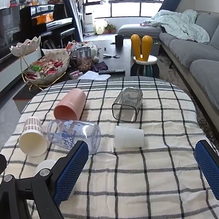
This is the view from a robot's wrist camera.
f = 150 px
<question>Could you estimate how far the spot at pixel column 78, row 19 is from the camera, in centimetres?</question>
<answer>299.6</answer>
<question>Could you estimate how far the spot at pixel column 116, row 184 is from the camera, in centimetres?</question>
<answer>26.0</answer>
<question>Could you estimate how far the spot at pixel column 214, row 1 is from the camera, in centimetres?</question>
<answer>149.0</answer>
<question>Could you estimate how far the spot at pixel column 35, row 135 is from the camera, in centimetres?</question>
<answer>30.8</answer>
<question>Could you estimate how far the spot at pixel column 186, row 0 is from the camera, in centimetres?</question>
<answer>226.8</answer>
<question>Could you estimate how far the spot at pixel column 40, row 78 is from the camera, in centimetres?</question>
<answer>67.6</answer>
